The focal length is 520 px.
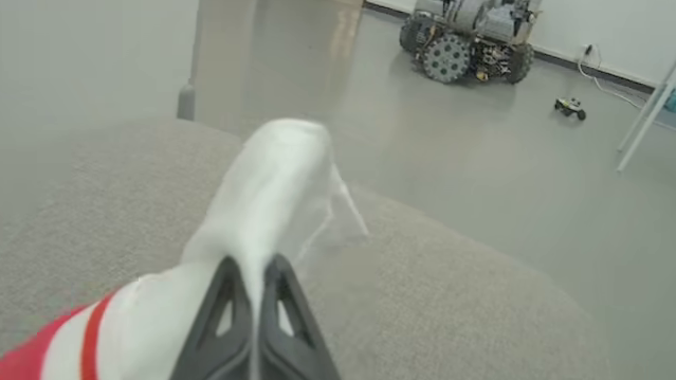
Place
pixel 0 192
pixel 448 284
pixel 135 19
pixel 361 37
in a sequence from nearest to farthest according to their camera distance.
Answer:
pixel 0 192 < pixel 448 284 < pixel 135 19 < pixel 361 37

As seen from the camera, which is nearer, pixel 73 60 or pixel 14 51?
pixel 14 51

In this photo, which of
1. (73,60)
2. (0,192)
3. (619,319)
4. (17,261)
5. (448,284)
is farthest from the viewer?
(619,319)

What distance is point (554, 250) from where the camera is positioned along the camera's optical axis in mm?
1564

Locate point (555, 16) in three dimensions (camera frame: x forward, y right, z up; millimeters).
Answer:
(3610, 1328, 1069)

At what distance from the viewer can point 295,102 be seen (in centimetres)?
208.0

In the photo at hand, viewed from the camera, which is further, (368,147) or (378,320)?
(368,147)

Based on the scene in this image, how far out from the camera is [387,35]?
3.448 m

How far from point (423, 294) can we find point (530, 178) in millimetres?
1702

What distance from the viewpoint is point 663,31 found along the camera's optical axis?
3412 mm

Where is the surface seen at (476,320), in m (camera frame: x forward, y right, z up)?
(0.383, 0.097, -0.093)

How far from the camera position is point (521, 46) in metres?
2.930

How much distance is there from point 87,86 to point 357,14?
3200 mm

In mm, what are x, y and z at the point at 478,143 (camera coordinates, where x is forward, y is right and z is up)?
(2168, 532, 175)

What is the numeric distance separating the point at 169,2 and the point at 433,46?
1969 mm

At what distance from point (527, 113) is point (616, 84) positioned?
130.9 cm

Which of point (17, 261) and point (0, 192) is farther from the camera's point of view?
point (0, 192)

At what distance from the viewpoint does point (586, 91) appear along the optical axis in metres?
3.267

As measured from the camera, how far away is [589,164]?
2234mm

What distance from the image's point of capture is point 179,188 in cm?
41.0

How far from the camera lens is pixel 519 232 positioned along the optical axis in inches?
63.02

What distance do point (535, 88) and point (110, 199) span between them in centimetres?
301.5

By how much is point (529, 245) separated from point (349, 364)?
1355 millimetres
